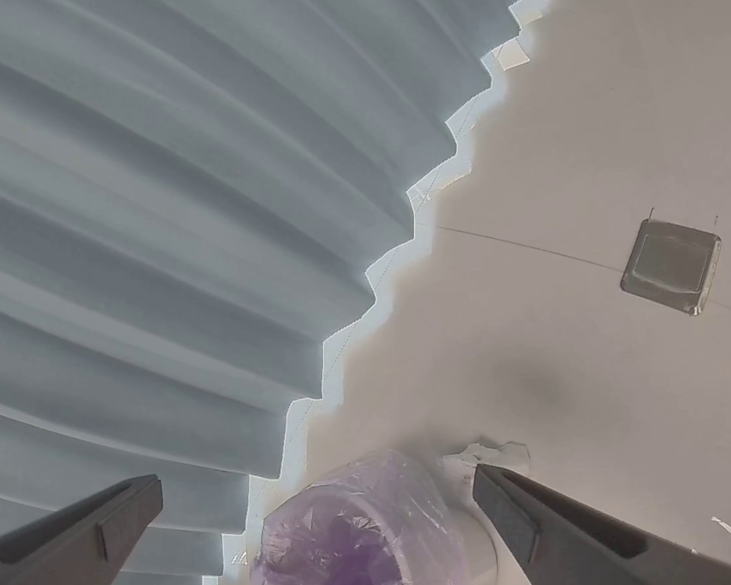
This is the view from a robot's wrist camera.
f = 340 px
Give me the depth of the surface at (x=223, y=440). Reply in plain English.
=> Looks like 623mm.
Is the surface at (x=139, y=305) or the surface at (x=569, y=409) the nearer one? Reply in plain English.
=> The surface at (x=569, y=409) is nearer the lens.
In this picture, how far from the camera is the surface at (x=560, y=450)? Reply in plain English.
=> Roughly 390mm.
